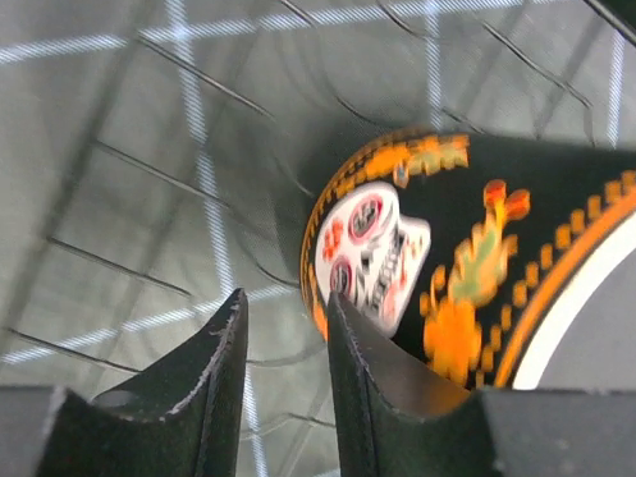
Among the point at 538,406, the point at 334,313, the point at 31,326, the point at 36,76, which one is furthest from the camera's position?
the point at 31,326

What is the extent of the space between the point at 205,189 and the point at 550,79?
0.552ft

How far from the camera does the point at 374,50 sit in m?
0.206

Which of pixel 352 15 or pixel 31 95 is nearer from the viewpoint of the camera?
pixel 31 95

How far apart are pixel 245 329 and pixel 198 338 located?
0.078ft

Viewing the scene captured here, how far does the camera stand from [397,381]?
0.271 feet

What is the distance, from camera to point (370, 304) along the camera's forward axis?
12.8cm

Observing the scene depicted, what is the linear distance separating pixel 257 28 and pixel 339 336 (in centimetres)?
13.0

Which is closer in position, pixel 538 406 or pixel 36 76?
pixel 538 406

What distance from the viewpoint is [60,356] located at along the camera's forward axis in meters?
0.194

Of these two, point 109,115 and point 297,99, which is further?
point 297,99

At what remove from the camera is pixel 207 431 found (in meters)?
0.072

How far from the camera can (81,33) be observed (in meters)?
0.168

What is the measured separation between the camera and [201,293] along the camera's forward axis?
207 millimetres

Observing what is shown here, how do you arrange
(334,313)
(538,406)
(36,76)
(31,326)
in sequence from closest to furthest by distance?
(538,406), (334,313), (36,76), (31,326)

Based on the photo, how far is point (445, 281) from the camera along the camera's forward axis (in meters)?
0.106

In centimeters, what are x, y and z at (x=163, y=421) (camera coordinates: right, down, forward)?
(-1.5, 1.8, 4.9)

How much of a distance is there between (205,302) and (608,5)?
20.2 centimetres

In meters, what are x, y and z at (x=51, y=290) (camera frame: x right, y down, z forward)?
(-0.101, 0.020, 0.186)

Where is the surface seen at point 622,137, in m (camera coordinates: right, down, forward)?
(0.157, -0.052, 0.263)

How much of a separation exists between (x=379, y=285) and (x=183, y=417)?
7.5 centimetres

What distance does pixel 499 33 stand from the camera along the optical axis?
0.223 meters

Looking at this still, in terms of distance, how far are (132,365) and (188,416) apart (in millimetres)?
158
